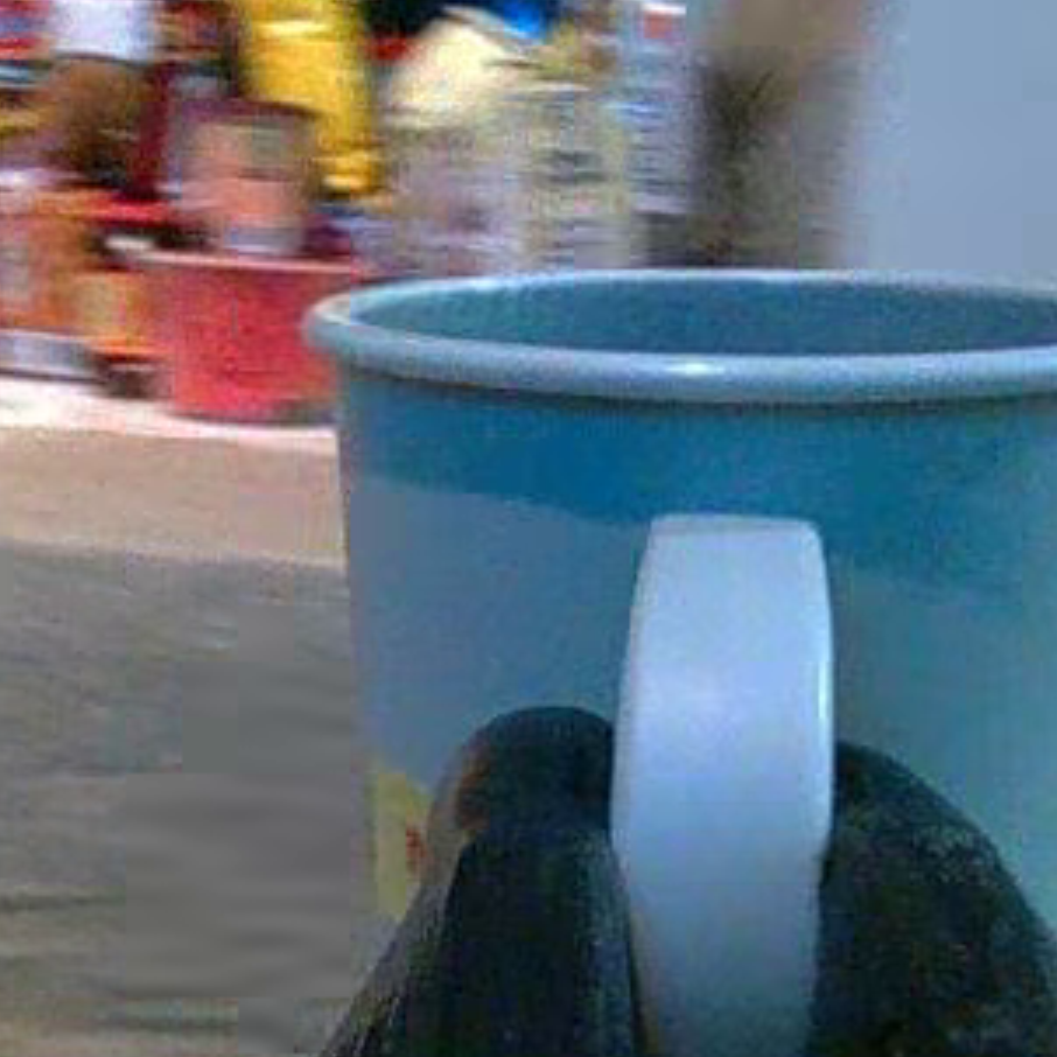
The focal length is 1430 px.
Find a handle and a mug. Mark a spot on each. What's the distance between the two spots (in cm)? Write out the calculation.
Handle: at (719, 859), depth: about 7.5 cm
Mug: at (771, 575), depth: about 8.9 cm
Difference across the image: about 1.7 cm
Depth difference = 8.9 - 7.5 = 1.4 cm
Total distance = sqrt(difference across the image^2 + depth difference^2) = sqrt(1.7^2 + 1.4^2) = 2.2 cm
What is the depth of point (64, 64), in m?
0.810
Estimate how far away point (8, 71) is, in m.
0.822
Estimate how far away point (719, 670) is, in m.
0.080
